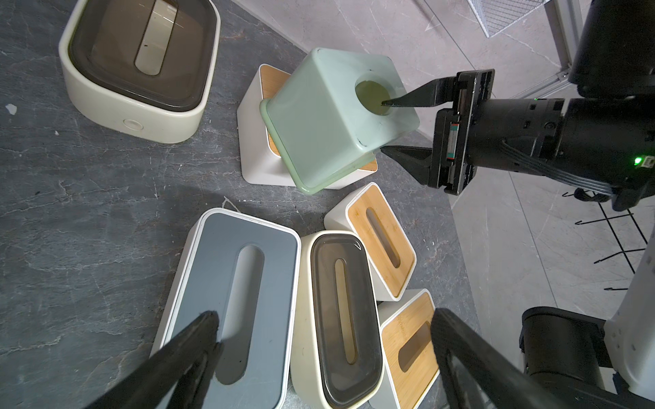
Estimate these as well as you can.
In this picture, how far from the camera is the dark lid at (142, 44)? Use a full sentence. The camera is separated from the dark lid at (142, 44) by 0.243 metres.
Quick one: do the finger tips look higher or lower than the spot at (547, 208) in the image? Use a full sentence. The finger tips are lower in the image.
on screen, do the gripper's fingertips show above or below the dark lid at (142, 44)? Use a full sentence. In the photo, the gripper's fingertips are below the dark lid at (142, 44).
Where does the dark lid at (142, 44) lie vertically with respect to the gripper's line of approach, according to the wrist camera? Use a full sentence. Viewed through the wrist-mounted camera, the dark lid at (142, 44) is displaced vertically from the gripper's boresight by 0.112 metres up.
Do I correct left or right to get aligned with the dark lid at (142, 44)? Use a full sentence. With respect to the fingers, the dark lid at (142, 44) is located on the left.
